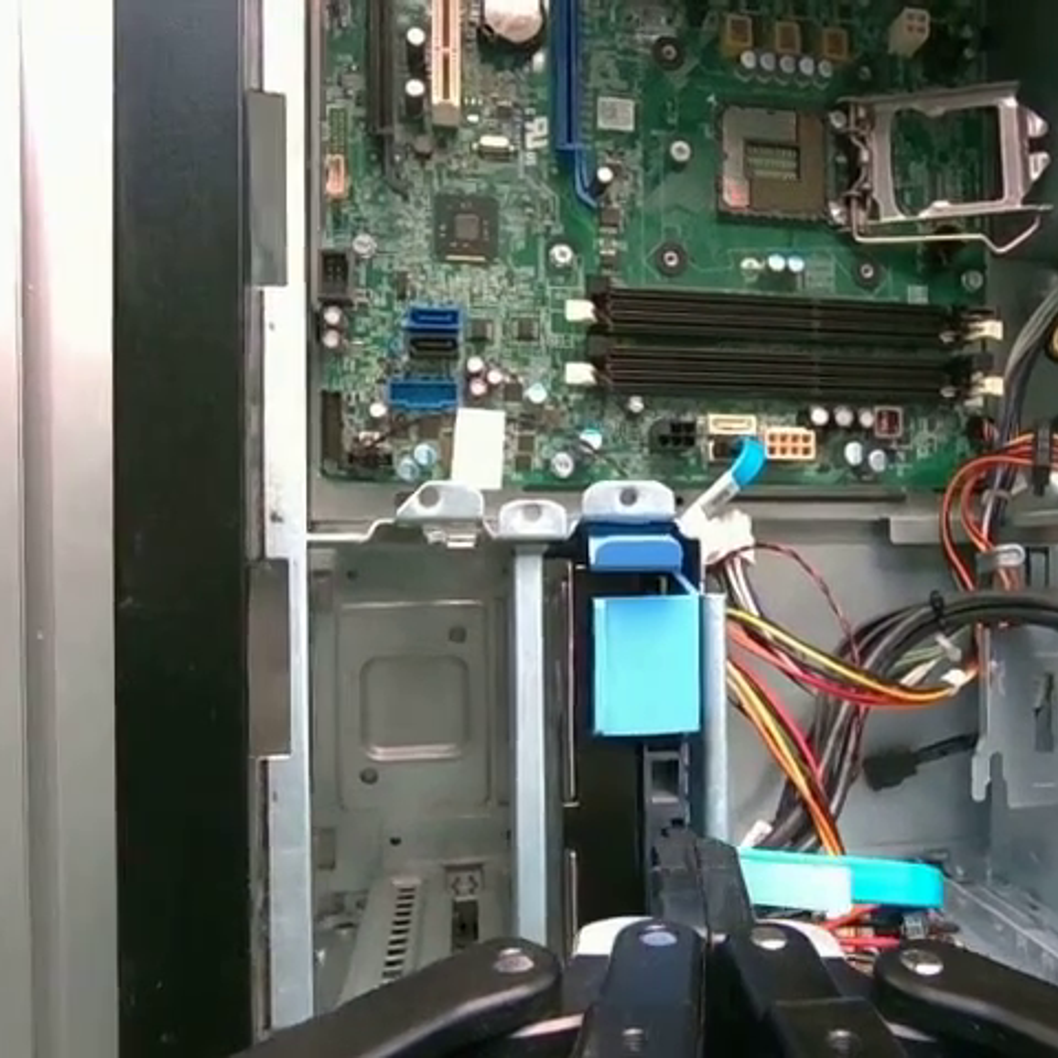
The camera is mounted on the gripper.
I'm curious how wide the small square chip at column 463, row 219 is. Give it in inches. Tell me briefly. Roughly 0.8 inches.
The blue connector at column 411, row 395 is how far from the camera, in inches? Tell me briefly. About 11.3 inches.
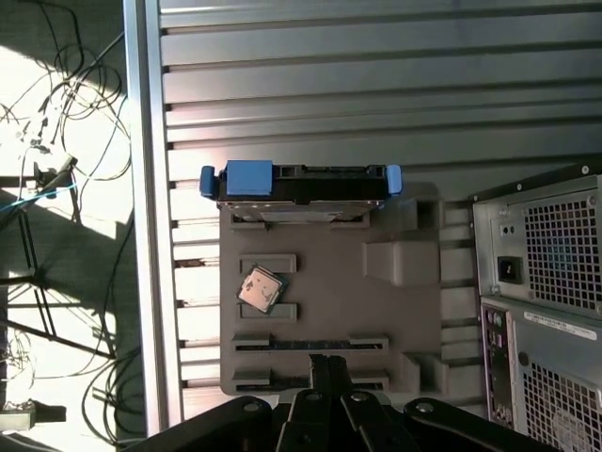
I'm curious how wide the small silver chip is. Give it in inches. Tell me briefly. Roughly 1.4 inches.
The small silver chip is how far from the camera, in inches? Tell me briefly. About 13.9 inches.
